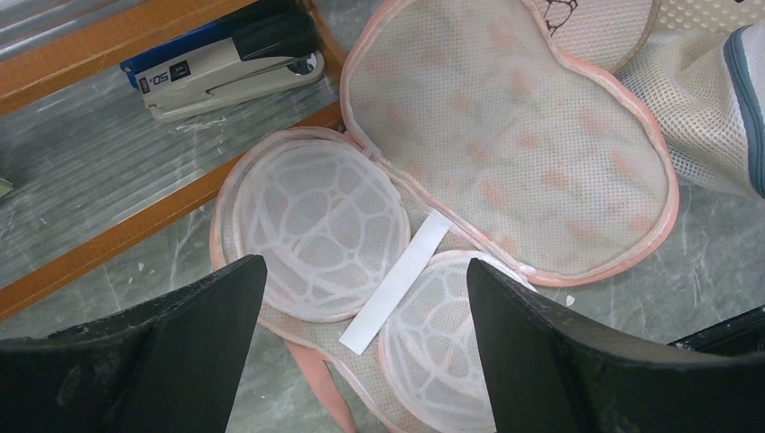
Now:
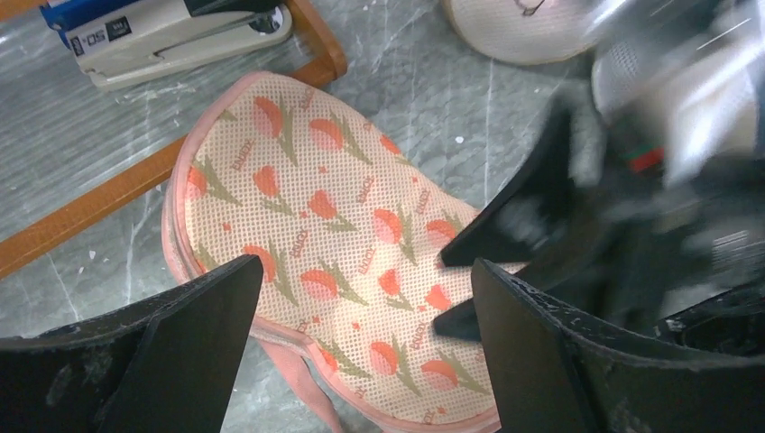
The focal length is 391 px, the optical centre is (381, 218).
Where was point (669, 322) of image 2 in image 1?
[679, 345]
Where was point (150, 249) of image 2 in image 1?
[192, 263]
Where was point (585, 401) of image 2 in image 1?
on the gripper
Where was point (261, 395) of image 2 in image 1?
[286, 403]
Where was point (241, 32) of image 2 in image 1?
[280, 73]
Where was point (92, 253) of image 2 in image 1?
[141, 266]
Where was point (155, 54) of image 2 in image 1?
[206, 92]
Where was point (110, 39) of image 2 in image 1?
[172, 79]
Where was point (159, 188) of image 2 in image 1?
[202, 208]
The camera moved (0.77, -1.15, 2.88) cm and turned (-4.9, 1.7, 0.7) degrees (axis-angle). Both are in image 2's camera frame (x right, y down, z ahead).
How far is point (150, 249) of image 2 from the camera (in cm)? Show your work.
Same point in image 1: (192, 263)
Lens distortion: small
Without the rotation = (192, 263) rotated by (4.9, -1.7, -0.7) degrees = (179, 232)
Shift in x = 179 - 150 = 29 px
Pixels from centre = 179 - 381 = -202 px
Depth = (focal length * move right - pixels from centre * move ahead) / shift = (391 * 0.77 - (-202) * 2.88) / 29 = (301.07 - (-581.76)) / 29 = 882.83 / 29 = 30.4 cm
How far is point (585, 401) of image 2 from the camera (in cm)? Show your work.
Same point in image 1: it moves with the camera, so can't triangulate
Depth ≈ 6.8 cm
